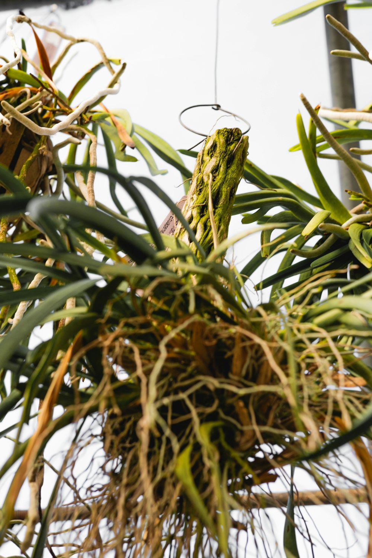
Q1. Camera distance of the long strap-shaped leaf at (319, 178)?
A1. 38.6 in

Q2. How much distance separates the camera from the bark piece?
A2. 34.5 in

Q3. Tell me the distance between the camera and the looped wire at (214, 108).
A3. 38.5 in

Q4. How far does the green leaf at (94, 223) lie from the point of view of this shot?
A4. 24.0 in

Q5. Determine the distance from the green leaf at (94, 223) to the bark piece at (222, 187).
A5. 11.7 in

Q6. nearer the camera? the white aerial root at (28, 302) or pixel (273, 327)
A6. pixel (273, 327)

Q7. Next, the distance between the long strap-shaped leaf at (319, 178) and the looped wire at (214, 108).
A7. 6.7 in

